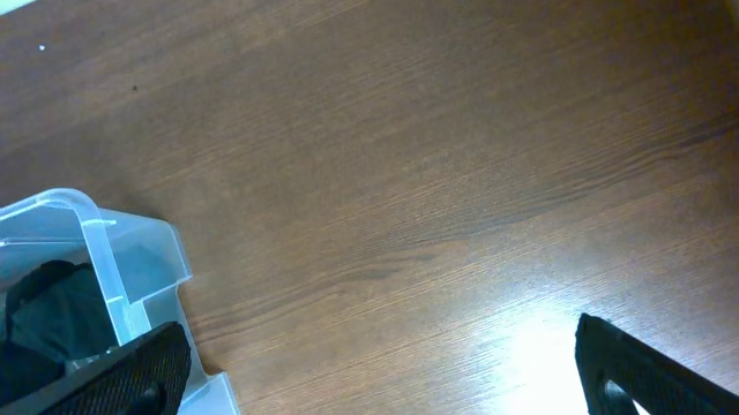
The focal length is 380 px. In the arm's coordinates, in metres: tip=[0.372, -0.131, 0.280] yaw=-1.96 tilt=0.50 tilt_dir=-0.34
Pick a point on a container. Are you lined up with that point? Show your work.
Container: pixel (54, 225)
Spot straight below the gripper: (374, 260)
Error right in the picture: about -0.267 m
Error up in the picture: about 0.032 m
Picture right, in the arm's axes = (cos(yaw), sin(yaw)) = (cos(-1.96), sin(-1.96)) = (-0.379, -0.925)
Picture up, in the arm's axes = (-sin(yaw), cos(yaw)) = (0.925, -0.379)
Move = error right * picture right + error up * picture up = -0.267 * (-0.379, -0.925) + 0.032 * (0.925, -0.379) = (0.131, 0.235) m
Goal = tip + move = (0.372, -0.131) + (0.131, 0.235) = (0.503, 0.104) m
Distance to move = sqrt(0.131^2 + 0.235^2) = 0.269 m
Lined up (within 0.02 m)? 0.269 >= 0.02, so no
